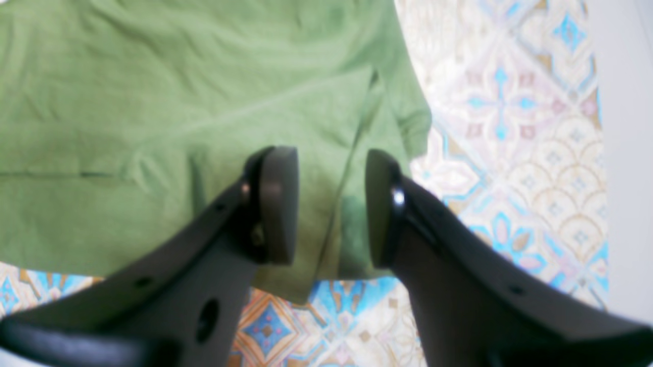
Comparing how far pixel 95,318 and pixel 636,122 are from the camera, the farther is pixel 636,122.
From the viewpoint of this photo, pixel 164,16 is 259mm away.
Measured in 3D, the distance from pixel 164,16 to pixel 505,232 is 355mm.
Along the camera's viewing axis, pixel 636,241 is 218mm out.
